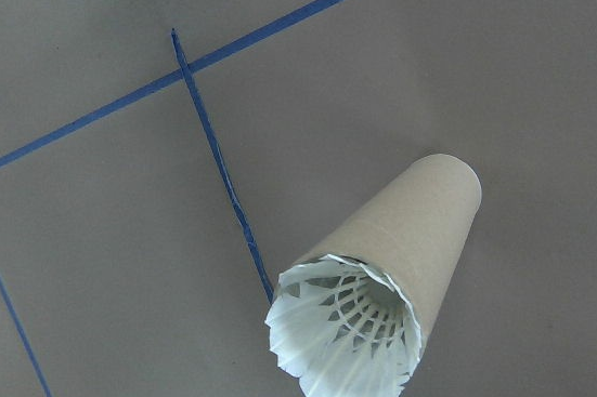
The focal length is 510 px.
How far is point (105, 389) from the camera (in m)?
0.640
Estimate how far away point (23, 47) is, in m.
0.556
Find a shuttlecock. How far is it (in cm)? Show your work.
Location: (342, 359)
Edges: (309, 251), (441, 301)
Size in pixels = sqrt((441 - 309)^2 + (301 - 251)^2) = 141 px
Real size: about 6.2 cm
Depth = focal length * real size / size in pixels = 510 * 6.2 / 141 = 22.4 cm
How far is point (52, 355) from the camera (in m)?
0.665
